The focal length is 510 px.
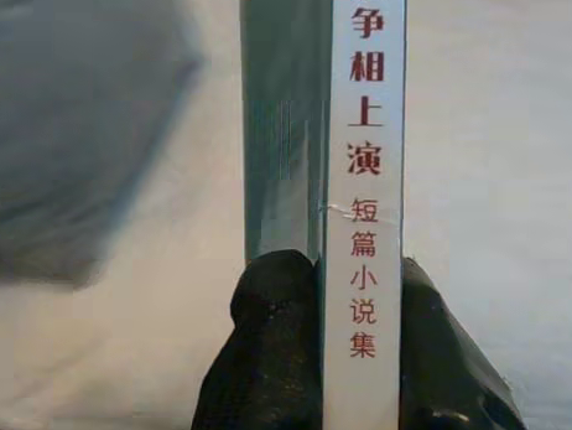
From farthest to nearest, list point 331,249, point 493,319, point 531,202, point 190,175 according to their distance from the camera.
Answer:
point 190,175 > point 531,202 > point 493,319 > point 331,249

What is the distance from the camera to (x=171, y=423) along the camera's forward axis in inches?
14.19

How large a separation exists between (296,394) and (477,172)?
414mm

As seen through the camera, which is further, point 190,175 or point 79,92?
point 190,175

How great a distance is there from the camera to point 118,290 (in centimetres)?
38.6

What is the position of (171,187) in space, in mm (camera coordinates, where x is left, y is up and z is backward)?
(103, 24, -462)

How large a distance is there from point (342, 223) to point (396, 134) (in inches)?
0.58

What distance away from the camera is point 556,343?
329mm

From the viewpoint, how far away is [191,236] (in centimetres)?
41.4

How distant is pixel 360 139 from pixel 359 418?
37mm

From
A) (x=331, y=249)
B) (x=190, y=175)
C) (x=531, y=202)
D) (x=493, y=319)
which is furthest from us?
(x=190, y=175)

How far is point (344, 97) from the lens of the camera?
0.233ft

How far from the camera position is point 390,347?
63 mm

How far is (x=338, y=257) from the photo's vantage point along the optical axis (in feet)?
0.217

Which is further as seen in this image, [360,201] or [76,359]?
[76,359]

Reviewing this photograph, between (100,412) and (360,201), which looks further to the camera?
(100,412)

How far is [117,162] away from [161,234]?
0.069 metres

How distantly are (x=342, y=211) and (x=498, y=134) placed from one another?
0.456 meters

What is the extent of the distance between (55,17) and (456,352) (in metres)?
0.390

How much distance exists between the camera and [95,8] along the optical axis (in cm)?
40.2

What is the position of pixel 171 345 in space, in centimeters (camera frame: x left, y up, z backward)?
(8.2, -9.4, -35.9)

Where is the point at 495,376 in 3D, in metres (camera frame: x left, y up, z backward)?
(-0.028, -0.021, -0.065)

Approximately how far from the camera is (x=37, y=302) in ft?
1.262
